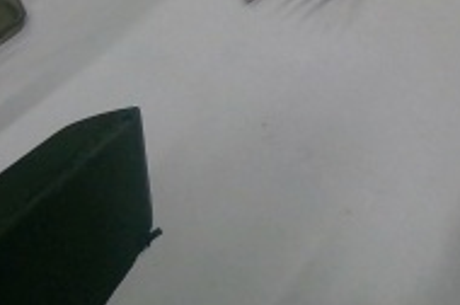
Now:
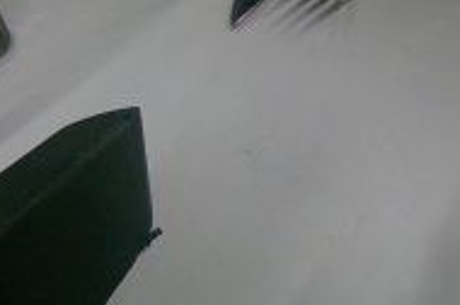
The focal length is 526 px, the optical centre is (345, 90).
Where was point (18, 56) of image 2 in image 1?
[34, 33]
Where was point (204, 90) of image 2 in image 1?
[220, 65]
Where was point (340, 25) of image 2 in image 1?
out of view
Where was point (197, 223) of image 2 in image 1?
[214, 198]
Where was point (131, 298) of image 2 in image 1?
[150, 272]
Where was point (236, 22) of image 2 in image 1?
out of view
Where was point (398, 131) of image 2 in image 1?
[416, 106]
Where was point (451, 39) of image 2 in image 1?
out of view
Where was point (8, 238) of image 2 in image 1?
on the gripper
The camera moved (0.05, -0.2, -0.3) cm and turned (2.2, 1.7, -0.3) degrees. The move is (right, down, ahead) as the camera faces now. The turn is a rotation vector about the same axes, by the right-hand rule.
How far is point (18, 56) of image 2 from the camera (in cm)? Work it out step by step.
Match in image 1: (34, 33)
Lens distortion: small
With the camera's turn undone = (34, 33) rotated by (-2.2, -1.7, 0.3) degrees = (14, 51)
Parallax in y = 51 - 56 = -5 px, too small to triangulate
Depth by eye ≈ 18.6 cm
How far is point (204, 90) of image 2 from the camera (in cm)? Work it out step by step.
Match in image 1: (220, 65)
Lens distortion: small
With the camera's turn undone = (220, 65) rotated by (-2.2, -1.7, 0.3) degrees = (204, 84)
Parallax in y = 84 - 90 = -6 px, too small to triangulate
Depth by eye ≈ 18.4 cm
